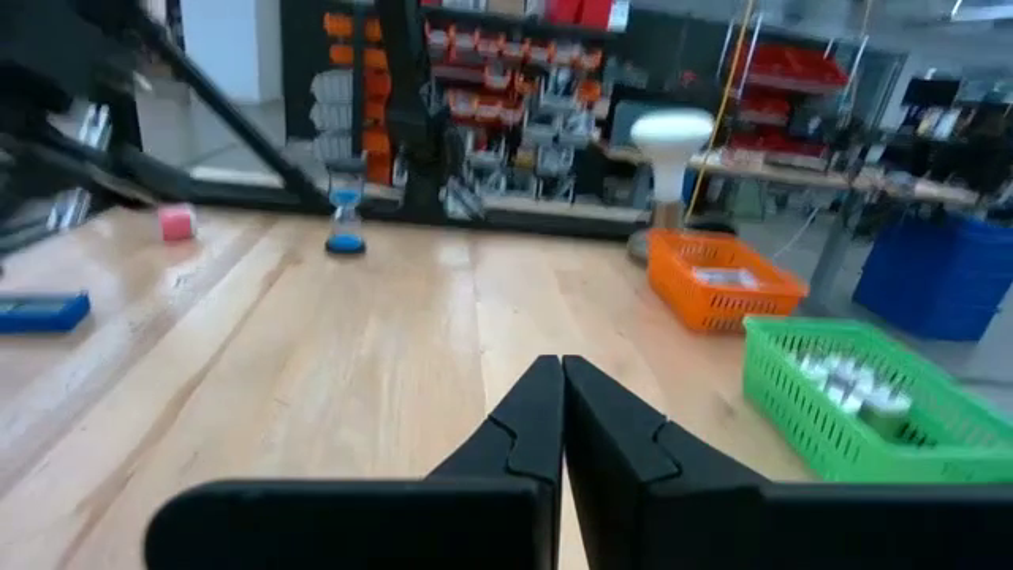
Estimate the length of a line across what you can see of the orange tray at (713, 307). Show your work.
True size ~ 15.8 cm
Opposite edges: (648, 278), (806, 289)
Size in pixels = sqrt((806 - 648)**2 + (289 - 278)**2) = 158 px
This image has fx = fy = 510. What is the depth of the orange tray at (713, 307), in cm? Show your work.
Depth = focal length * true size / size in pixels = 510 * 15.8 / 158 = 51.0 cm
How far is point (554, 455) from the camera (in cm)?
6.4
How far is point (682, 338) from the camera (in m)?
0.487
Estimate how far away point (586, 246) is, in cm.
70.5
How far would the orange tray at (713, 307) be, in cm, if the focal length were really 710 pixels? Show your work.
Depth = focal length * true size / size in pixels = 710 * 15.8 / 158 = 71.0 cm
